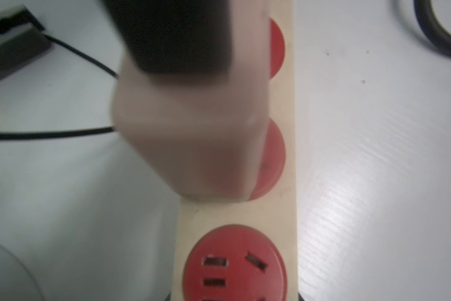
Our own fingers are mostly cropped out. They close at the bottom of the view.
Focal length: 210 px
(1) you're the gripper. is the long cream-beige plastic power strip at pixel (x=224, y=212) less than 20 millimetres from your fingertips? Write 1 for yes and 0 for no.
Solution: 0
